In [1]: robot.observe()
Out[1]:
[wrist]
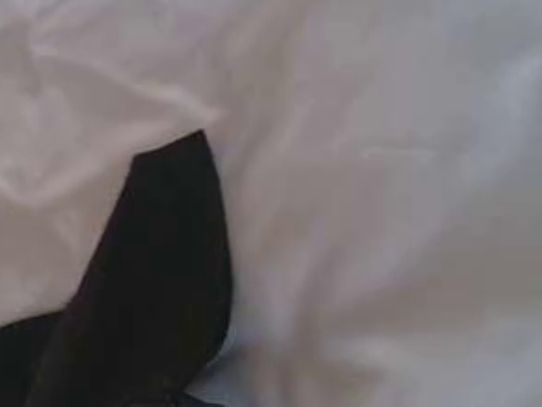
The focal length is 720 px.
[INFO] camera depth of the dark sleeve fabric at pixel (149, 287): 30.8 centimeters
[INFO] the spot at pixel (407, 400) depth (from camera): 20.9 centimeters
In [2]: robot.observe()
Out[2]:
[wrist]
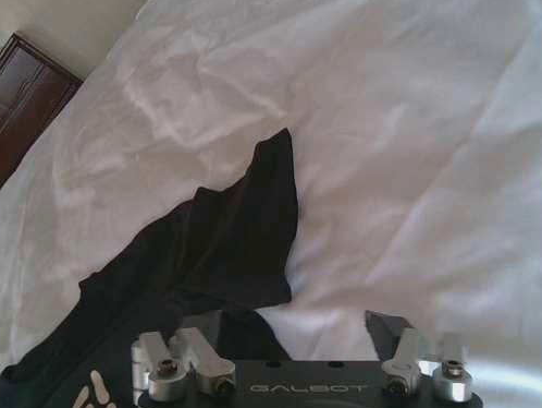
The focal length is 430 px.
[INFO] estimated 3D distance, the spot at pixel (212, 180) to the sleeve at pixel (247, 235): 13.8 centimeters
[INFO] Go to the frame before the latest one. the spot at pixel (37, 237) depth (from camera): 43.5 centimeters
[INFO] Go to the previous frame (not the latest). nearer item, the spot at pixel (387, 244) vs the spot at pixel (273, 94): the spot at pixel (387, 244)
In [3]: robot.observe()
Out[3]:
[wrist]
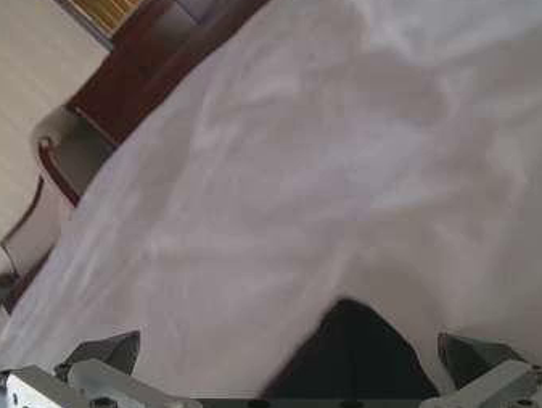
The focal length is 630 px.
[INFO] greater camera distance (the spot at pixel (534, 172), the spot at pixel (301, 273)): the spot at pixel (301, 273)
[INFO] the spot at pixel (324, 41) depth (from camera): 63.2 centimeters
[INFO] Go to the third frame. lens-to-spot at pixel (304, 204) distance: 38.3 centimeters
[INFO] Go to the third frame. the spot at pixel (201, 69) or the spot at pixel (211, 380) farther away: the spot at pixel (201, 69)
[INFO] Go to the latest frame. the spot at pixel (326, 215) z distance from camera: 35.0 centimeters
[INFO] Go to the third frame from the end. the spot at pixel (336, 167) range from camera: 26.4 centimeters
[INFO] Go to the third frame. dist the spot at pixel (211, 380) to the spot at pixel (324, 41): 41.2 centimeters
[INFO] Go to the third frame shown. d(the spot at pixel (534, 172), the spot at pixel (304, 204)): 16.8 centimeters
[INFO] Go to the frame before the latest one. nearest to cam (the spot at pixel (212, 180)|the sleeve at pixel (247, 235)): the sleeve at pixel (247, 235)
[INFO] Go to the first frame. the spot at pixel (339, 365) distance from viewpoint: 22.9 centimeters
